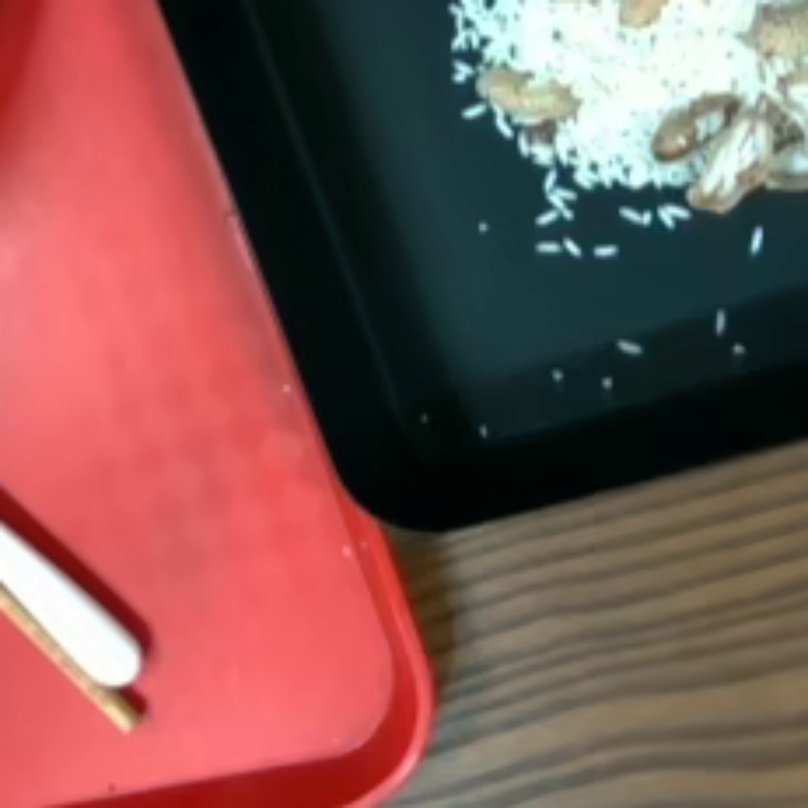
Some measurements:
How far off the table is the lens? ~31.6 cm
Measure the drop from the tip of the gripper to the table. ~23.4 cm
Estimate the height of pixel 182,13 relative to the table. ~3.0 cm
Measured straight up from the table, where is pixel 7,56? ~0.0 cm
